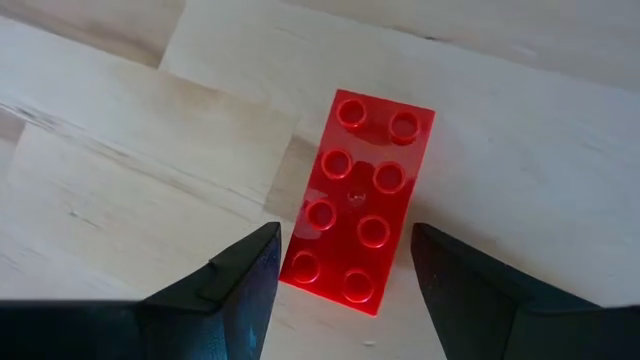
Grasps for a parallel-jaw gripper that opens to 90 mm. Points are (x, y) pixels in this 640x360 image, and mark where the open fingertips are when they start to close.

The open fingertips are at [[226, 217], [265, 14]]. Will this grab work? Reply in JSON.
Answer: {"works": false, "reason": "misses"}

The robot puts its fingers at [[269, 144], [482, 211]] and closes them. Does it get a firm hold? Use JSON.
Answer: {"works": true}

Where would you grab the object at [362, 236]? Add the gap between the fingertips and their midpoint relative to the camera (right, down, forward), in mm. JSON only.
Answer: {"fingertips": [[289, 180], [439, 224]], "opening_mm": 53, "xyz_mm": [13, 6, 110]}

